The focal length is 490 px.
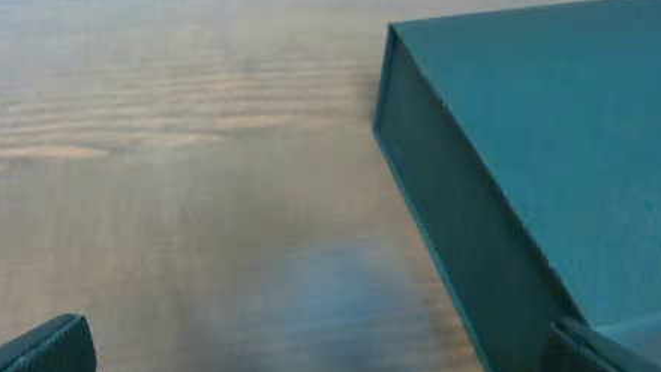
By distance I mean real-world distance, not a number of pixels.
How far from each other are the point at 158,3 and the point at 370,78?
20.5 centimetres

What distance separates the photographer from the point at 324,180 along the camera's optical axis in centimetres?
29.3

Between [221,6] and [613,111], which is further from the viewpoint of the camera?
[221,6]

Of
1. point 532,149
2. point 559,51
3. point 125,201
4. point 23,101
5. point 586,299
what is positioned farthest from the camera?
point 23,101

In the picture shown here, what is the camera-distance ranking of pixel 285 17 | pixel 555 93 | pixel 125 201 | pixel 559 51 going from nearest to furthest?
1. pixel 555 93
2. pixel 559 51
3. pixel 125 201
4. pixel 285 17

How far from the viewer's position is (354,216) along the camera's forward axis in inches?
10.90

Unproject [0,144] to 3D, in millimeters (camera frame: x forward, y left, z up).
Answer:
(296, 208, 26)

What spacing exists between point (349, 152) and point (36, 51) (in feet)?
0.84

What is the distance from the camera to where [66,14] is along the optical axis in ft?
1.30

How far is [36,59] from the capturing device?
35.4cm

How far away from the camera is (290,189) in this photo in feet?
0.94

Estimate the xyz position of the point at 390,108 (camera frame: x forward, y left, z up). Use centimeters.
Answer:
(28.7, -3.5, 4.5)

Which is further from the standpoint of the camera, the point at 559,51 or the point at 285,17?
the point at 285,17

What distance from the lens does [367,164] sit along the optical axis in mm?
304

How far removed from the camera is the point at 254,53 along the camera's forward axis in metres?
0.37

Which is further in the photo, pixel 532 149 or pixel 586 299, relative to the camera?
pixel 532 149

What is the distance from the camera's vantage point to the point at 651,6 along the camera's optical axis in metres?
0.28

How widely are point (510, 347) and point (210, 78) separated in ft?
0.86

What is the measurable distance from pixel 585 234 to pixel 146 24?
1.178ft

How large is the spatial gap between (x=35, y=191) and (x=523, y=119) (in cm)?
26.4

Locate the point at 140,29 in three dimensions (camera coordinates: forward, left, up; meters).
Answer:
(0.387, 0.156, 0.128)

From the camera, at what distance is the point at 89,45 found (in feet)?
1.21

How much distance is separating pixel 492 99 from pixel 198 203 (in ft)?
0.54
